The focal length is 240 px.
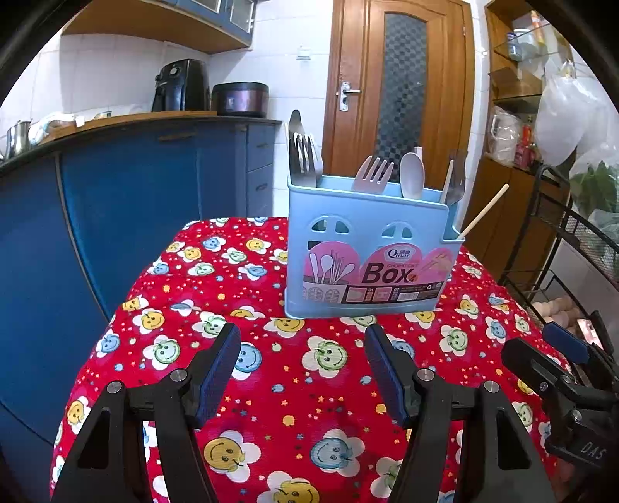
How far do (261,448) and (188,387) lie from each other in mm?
106

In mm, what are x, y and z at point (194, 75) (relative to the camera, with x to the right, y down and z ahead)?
(-447, -767, 661)

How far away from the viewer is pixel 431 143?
3.577 ft

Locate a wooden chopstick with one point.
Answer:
(483,211)

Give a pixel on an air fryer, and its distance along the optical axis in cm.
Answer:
(180, 85), 63.3 cm

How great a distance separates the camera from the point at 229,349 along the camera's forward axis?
0.095m

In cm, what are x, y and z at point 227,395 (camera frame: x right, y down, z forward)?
(-6.1, 10.3, 16.2)

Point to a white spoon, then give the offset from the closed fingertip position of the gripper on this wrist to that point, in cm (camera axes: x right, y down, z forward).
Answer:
(411, 179), offset (11.3, -12.5, 9.5)

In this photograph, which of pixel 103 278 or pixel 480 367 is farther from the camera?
pixel 103 278

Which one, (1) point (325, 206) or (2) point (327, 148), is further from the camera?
(2) point (327, 148)

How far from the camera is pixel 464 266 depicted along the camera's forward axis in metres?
0.362

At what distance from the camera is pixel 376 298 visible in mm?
239

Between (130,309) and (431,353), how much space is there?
34.1 cm

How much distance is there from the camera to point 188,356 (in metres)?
0.183

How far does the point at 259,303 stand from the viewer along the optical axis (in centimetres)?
27.1

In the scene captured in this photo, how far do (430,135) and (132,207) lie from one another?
1409 millimetres

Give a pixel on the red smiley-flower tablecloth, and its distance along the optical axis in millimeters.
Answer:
(309, 387), 177 millimeters

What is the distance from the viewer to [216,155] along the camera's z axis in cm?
75.8

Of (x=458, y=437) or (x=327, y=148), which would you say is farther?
(x=327, y=148)

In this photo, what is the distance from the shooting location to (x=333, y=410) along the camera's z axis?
15.9cm

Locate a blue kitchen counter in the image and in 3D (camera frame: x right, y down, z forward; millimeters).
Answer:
(115, 185), at (-414, -174, 380)

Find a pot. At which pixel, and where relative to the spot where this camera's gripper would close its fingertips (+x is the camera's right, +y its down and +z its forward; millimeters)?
(240,99), offset (-306, -820, 773)

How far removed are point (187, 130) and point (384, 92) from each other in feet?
3.475
